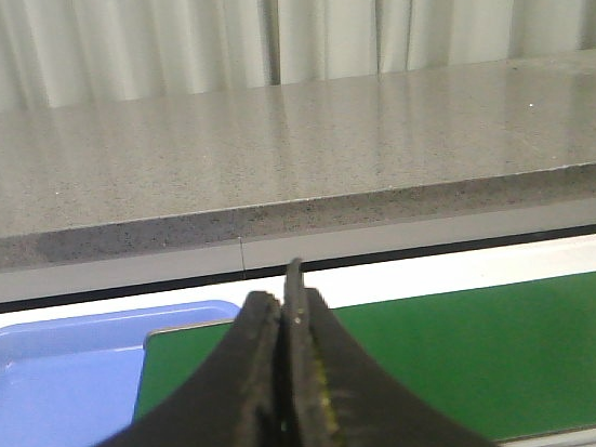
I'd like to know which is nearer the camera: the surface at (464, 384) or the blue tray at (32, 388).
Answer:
The surface at (464, 384) sits closer.
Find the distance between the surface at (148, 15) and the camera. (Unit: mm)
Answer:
Its depth is about 1099 mm.
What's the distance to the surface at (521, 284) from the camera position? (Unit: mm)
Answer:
It's about 463 mm away.
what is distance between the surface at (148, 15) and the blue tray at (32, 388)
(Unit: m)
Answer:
Best guess: 0.850 m.
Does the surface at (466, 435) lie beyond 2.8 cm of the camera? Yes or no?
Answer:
yes
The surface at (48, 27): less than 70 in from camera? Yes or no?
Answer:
yes
